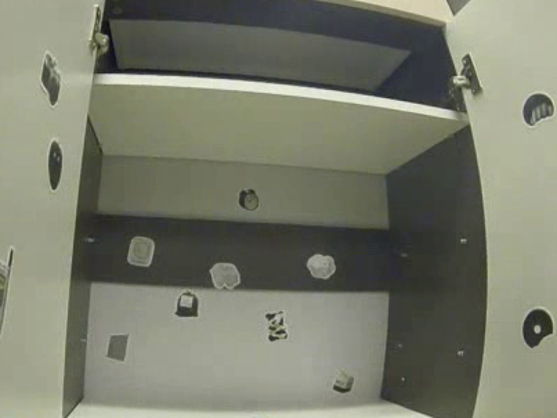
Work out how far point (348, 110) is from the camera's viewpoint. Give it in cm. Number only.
50.9
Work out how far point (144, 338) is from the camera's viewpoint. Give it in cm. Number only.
58.0
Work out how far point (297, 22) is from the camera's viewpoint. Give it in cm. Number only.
56.7
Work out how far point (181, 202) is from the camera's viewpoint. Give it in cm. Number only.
62.8
